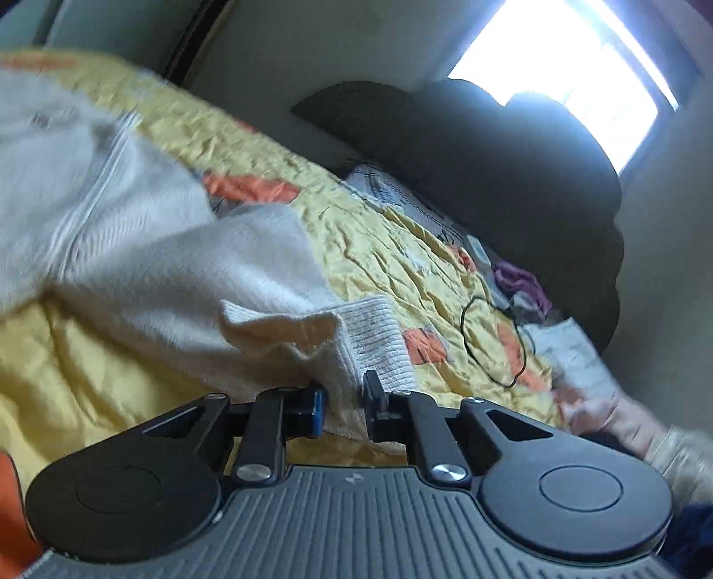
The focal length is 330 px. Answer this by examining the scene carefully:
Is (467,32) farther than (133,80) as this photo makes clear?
Yes

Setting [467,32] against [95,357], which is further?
[467,32]

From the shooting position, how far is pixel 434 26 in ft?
3.383

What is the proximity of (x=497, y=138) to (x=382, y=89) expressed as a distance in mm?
533

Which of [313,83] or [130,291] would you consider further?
[313,83]

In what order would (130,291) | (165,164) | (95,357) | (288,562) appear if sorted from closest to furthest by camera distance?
(288,562), (95,357), (130,291), (165,164)

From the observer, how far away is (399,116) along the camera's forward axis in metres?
1.229

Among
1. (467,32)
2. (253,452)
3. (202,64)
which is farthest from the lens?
(202,64)

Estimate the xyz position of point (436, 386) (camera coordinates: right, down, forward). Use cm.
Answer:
(7.6, 7.8, 27.9)

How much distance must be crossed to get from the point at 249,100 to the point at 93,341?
57.62 inches

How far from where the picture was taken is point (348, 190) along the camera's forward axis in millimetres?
636

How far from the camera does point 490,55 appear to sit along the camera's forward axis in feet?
3.551

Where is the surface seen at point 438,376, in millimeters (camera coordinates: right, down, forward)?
(81, 72, 292)

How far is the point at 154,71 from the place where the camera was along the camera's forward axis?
1.115m

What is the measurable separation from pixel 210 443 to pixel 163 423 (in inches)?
0.57

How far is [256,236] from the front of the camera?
217mm

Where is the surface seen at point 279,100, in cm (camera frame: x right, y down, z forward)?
(-31.0, -85.9, 124.1)

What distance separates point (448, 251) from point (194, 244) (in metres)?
0.558

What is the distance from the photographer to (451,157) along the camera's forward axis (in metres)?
1.281

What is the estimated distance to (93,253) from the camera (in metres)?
0.148

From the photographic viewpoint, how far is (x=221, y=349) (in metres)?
0.155

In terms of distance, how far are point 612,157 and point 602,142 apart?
0.104 metres

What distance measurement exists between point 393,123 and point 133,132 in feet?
3.847
